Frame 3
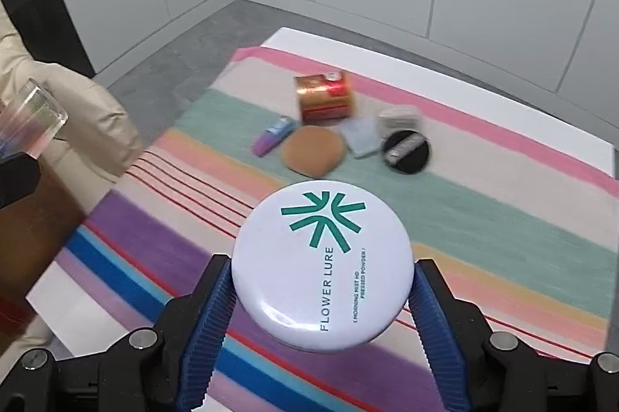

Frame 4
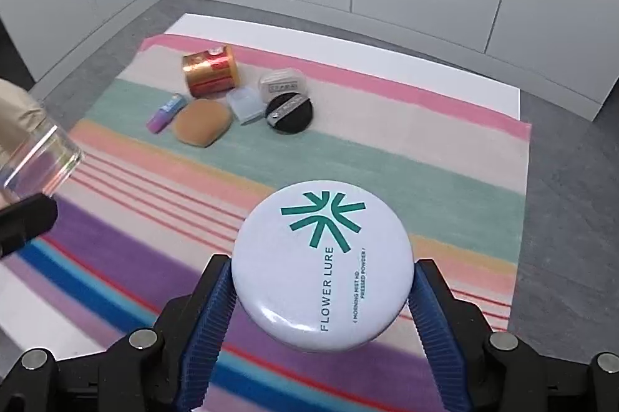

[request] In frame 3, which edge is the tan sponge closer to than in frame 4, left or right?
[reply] right
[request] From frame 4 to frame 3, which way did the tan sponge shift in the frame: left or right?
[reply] right
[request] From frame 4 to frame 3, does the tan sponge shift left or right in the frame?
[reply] right
